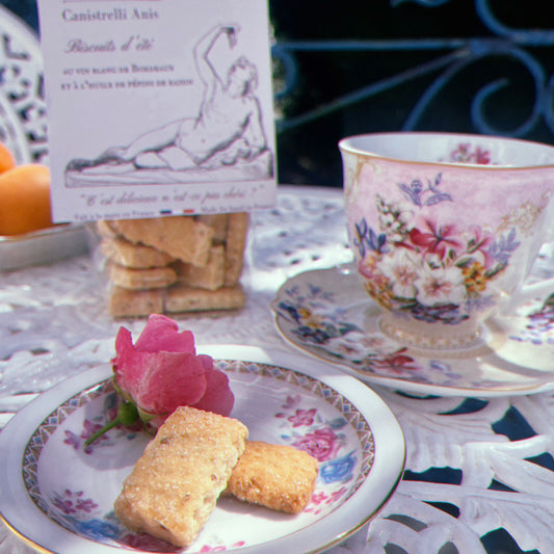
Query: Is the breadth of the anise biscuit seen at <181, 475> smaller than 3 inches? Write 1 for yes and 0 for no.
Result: 1
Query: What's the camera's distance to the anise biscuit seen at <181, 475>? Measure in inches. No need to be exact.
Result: About 12 inches
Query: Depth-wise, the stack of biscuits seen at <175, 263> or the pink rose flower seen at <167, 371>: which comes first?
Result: The pink rose flower
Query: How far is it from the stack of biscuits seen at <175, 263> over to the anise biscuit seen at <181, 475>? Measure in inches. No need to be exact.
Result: About 7 inches
